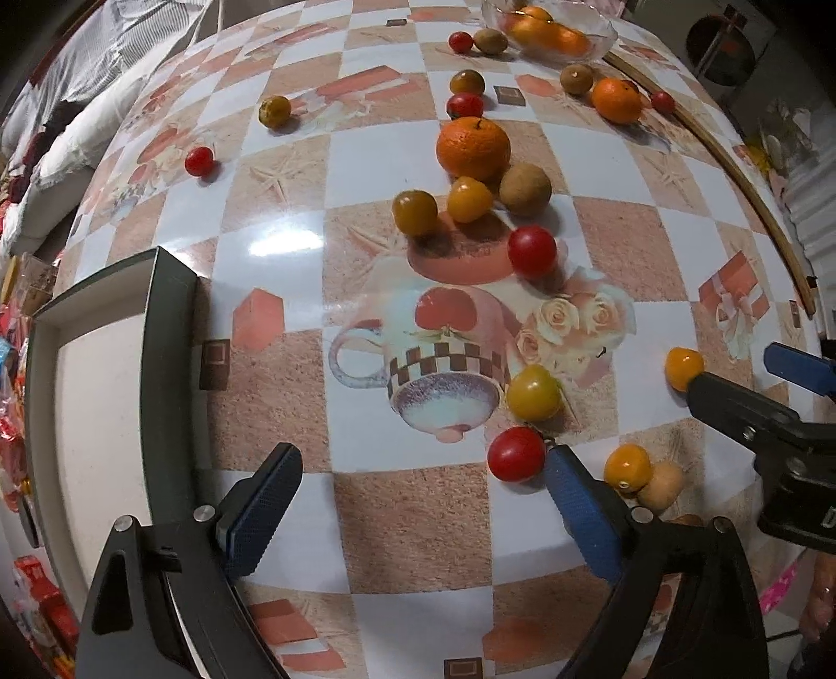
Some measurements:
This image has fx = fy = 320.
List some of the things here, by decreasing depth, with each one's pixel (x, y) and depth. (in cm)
red cherry tomato: [199, 162]; 14.6 cm
red cherry tomato: [460, 104]; 14.2 cm
small orange fruit: [469, 199]; 13.0 cm
small orange fruit: [478, 149]; 12.4 cm
red cherry tomato: [532, 249]; 12.4 cm
red cherry tomato: [518, 454]; 11.2 cm
small orange fruit: [628, 469]; 11.1 cm

